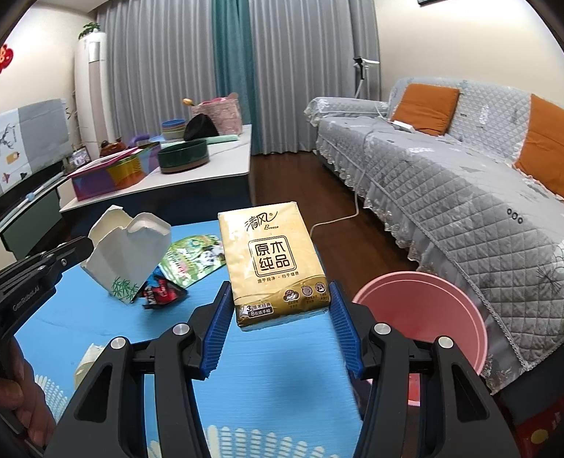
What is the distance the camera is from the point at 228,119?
2.900 feet

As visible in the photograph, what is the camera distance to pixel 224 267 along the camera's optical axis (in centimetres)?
35.7

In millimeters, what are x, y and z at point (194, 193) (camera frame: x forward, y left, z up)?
(458, 191, 77)

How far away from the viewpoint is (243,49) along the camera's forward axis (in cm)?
160.0

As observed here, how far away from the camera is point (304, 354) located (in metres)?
0.223

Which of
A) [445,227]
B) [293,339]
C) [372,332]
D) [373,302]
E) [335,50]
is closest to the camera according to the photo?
[372,332]

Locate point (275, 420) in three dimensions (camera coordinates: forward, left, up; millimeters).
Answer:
(157, 6, -183)

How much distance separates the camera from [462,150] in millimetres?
695

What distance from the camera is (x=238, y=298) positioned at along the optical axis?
10.7 cm

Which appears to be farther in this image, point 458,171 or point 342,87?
point 342,87

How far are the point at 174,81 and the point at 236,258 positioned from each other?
2.393m

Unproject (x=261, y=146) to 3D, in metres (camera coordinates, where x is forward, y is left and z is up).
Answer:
(2.184, 0.210, 0.846)

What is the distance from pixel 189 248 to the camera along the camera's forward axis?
1.199ft

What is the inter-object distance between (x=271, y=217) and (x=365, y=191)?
38.41 inches

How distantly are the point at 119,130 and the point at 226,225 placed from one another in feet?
8.495

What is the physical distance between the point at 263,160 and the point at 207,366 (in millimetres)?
2158

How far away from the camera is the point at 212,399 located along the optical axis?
0.175m

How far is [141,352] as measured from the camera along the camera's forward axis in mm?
62

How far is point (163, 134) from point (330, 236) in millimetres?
889

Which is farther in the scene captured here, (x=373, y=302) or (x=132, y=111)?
(x=132, y=111)

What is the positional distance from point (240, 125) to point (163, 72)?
160.7cm

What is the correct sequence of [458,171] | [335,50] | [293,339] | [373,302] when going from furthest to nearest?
[335,50] → [458,171] → [373,302] → [293,339]
